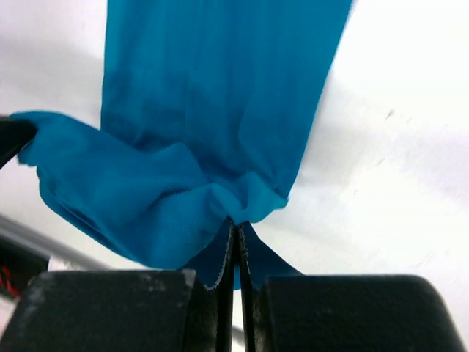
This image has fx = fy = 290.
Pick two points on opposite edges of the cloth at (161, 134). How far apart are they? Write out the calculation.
Real size ≈ 19.0 cm
Edges: (37, 134), (308, 134)
Size in the image = 308 − 37 = 271 px
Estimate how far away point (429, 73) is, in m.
0.202
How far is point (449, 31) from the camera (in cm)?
19.2
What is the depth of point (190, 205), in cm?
15.9
